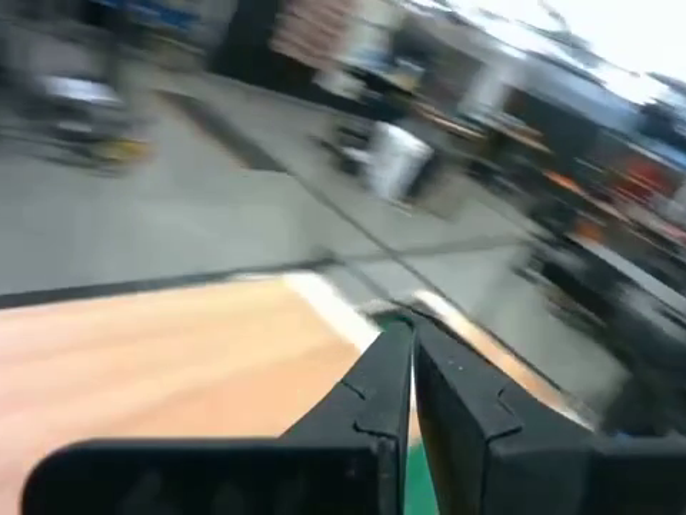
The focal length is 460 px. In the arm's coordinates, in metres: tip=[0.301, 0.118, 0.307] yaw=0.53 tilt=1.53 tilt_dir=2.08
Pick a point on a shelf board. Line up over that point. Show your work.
Shelf board: pixel (123, 374)
Where the gripper would land: below the picture
Offset right in the picture ≈ -0.089 m
Offset up in the picture ≈ 0.126 m
Picture right, in the arm's axes = (cos(yaw), sin(yaw)) = (cos(0.53), sin(0.53)) = (0.863, 0.506)
Picture up, in the arm's axes = (-sin(yaw), cos(yaw)) = (-0.506, 0.863)
Move = offset right × picture right + offset up × picture up = -0.089 × (0.863, 0.506) + 0.126 × (-0.506, 0.863) = (-0.141, 0.064) m
Target = tip + move = (0.301, 0.118) + (-0.141, 0.064) = (0.160, 0.182) m
Length of the move = √((-0.141)² + 0.064²) = 0.155 m
Lined up before the move (within 0.02 m)? 0.155 ≥ 0.02, so no
